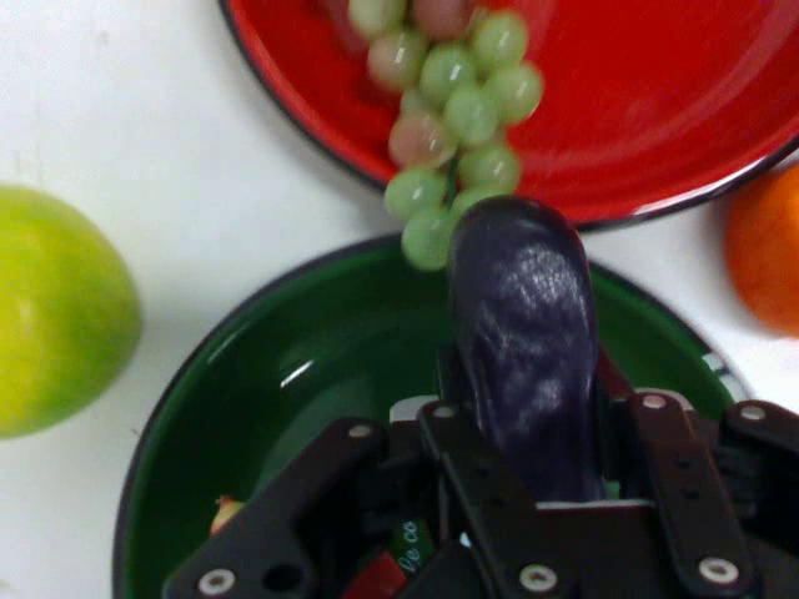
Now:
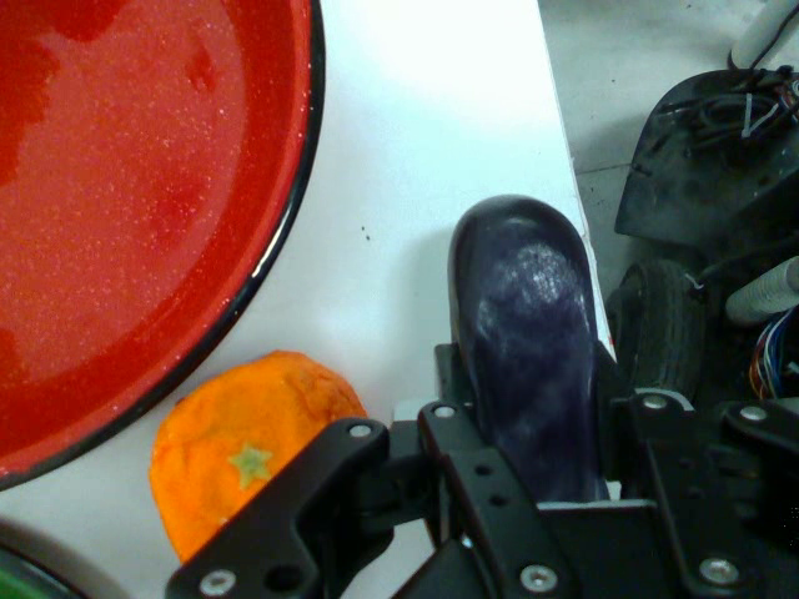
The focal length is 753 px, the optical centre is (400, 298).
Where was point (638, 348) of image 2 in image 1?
out of view
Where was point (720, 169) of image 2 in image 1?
out of view
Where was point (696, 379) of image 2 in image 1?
out of view
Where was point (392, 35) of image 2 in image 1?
out of view
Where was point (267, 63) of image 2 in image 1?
out of view
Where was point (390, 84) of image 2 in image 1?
out of view
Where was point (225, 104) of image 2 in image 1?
out of view
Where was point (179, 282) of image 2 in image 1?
[746, 81]
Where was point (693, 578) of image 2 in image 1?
on the gripper
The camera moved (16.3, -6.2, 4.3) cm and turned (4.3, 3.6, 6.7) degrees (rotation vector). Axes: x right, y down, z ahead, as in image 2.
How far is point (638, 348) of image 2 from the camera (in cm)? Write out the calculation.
Match in image 1: out of view, so can't triangulate
Depth by eye: about 61.0 cm
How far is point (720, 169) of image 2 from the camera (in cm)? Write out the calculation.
Match in image 1: out of view, so can't triangulate
Depth by eye: about 64.1 cm
